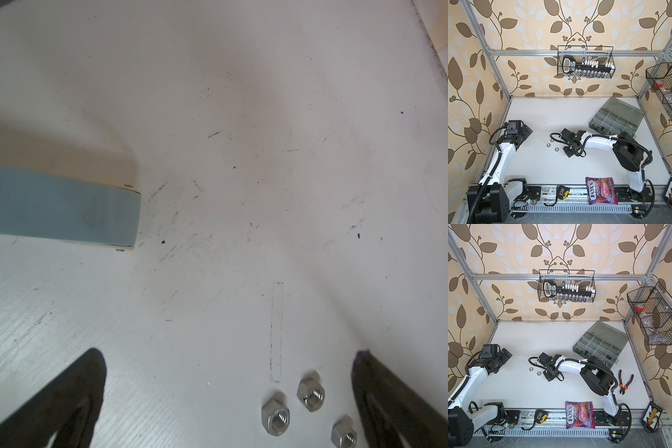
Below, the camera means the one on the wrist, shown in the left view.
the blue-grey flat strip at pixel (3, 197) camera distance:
12.2 centimetres
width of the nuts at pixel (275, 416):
2.6 centimetres
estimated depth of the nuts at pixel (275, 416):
23.8 centimetres
